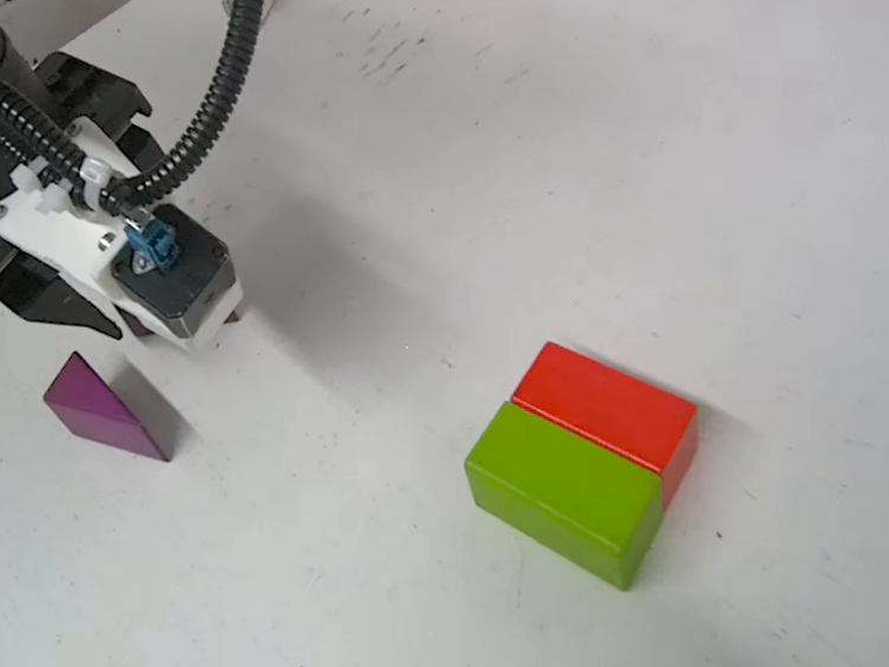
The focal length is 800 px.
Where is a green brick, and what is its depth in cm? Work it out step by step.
Pixel: (555, 484)
Endpoints: (538, 541), (592, 443)
Span in pixels = sqrt((592 - 538)**2 + (541 - 443)**2) = 112 px
Actual span ~ 3.6 cm
Distance = focal length * actual span / span in pixels = 800 * 3.6 / 112 = 25.7 cm
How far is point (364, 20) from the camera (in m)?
0.559
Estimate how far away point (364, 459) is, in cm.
33.1
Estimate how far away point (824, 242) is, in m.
0.343
